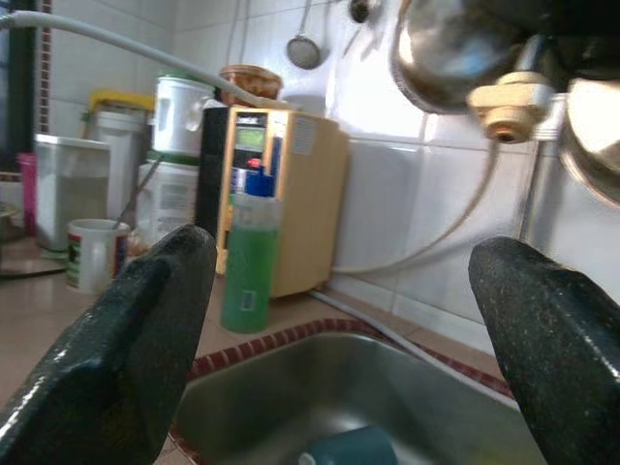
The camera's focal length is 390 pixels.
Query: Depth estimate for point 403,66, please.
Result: 19 in
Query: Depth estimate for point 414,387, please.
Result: 20 in
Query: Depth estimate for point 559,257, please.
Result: 19 in
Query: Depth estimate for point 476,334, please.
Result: 22 in
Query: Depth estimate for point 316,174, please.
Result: 23 in
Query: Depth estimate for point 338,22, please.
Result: 27 in
